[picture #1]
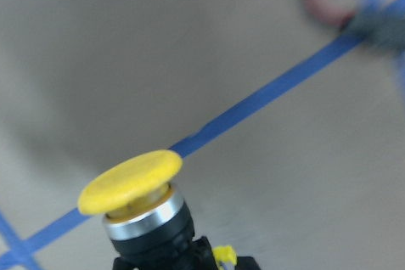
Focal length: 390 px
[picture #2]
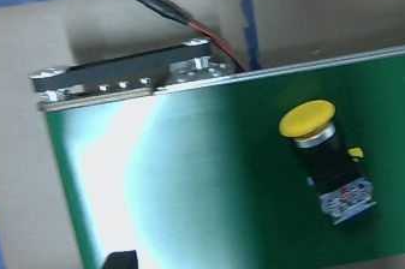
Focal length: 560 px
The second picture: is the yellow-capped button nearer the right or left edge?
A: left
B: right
B

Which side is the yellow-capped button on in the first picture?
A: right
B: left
B

